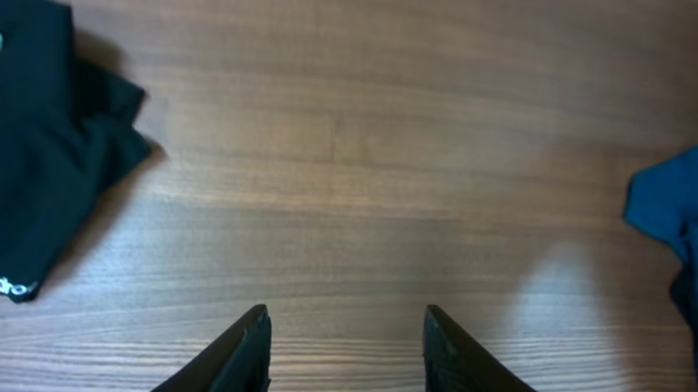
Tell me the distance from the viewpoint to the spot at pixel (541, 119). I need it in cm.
About 44.9 centimetres.

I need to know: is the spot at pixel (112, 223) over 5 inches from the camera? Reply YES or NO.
YES

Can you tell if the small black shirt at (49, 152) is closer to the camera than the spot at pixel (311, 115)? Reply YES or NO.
YES

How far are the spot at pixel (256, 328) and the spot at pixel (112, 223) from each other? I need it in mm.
Looks like 290 millimetres.

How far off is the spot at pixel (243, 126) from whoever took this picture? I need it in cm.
35.1 centimetres from the camera.

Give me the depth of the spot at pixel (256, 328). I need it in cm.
Its depth is about 8.1 centimetres.

